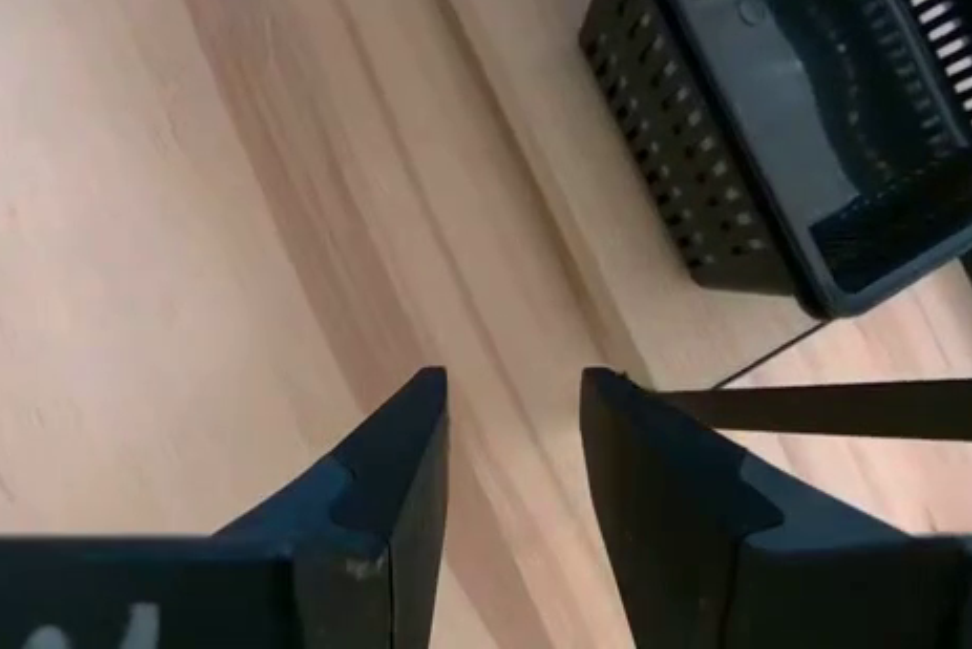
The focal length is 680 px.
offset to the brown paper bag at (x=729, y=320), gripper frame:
no brown paper bag in this image
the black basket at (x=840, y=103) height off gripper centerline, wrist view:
up by 0.029m
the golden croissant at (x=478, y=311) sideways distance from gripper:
no golden croissant in view
